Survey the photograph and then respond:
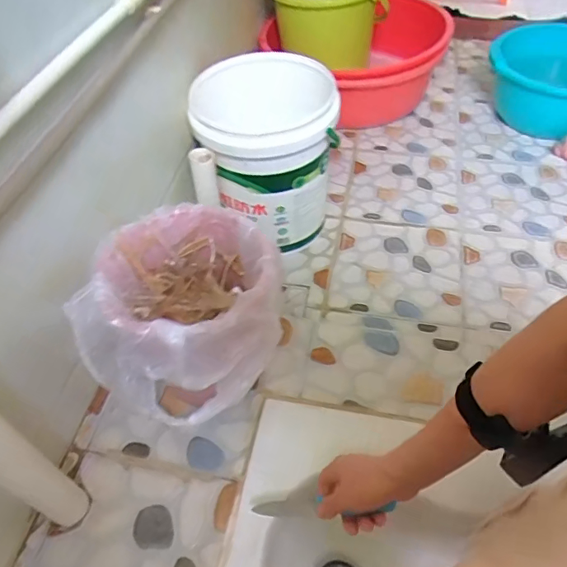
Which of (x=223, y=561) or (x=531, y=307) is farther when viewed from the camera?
(x=531, y=307)

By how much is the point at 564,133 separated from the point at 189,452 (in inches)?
50.90

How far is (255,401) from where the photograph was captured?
77.3cm

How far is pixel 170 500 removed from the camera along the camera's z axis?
681mm

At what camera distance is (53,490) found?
610mm

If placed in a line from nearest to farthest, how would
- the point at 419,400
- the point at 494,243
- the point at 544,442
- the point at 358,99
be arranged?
the point at 544,442 < the point at 419,400 < the point at 494,243 < the point at 358,99

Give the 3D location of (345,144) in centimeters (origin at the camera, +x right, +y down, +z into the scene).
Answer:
(18.7, -41.7, 145.2)

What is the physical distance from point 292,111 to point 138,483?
823 millimetres

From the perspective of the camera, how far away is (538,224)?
1217mm

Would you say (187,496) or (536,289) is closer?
(187,496)

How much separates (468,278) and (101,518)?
87.1 centimetres

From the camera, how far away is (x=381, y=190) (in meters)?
1.326

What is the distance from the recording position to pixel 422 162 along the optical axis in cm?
140.6

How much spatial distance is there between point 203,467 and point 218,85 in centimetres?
80.6

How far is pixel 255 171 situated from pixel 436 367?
0.519 metres

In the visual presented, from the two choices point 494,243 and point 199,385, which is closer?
point 199,385

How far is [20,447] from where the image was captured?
52.5 cm

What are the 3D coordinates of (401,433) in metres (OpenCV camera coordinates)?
(0.178, 0.225, 0.728)

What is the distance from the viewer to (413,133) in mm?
1486

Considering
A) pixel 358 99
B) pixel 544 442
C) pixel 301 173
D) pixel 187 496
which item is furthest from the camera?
pixel 358 99

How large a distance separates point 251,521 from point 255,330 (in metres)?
0.287

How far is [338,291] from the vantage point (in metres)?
1.129

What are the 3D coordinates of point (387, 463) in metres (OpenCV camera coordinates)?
(0.105, 0.182, 0.487)
